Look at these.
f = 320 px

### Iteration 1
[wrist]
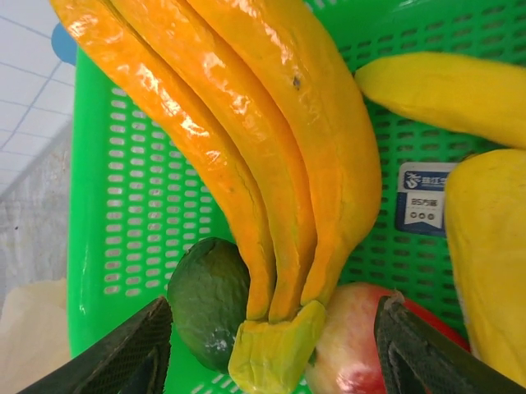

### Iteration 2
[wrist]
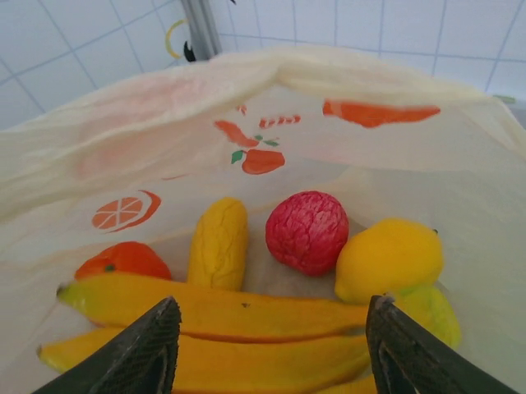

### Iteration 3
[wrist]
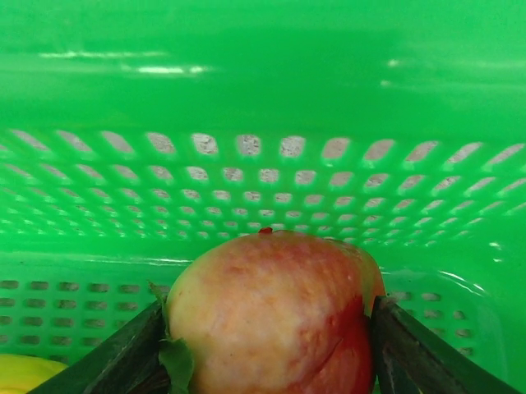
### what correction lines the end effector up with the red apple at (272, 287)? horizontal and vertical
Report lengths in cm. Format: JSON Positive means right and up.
{"right_cm": 0.0, "up_cm": 2.1}

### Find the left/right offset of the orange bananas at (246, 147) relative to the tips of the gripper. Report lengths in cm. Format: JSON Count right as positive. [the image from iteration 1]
{"right_cm": -1.4}

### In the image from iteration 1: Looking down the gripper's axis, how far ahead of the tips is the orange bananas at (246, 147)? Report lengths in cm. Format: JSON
{"answer_cm": 9.9}

